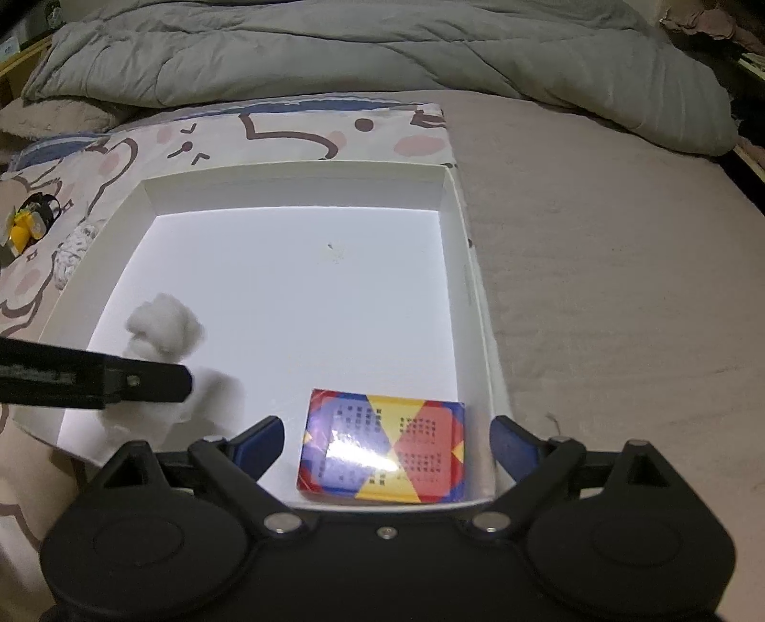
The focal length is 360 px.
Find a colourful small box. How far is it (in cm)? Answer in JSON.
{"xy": [383, 445], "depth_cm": 18.6}
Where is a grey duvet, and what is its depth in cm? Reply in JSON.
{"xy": [335, 48], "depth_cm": 49.5}
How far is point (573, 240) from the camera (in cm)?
34.5
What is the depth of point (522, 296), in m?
0.297
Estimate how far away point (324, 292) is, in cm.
26.6
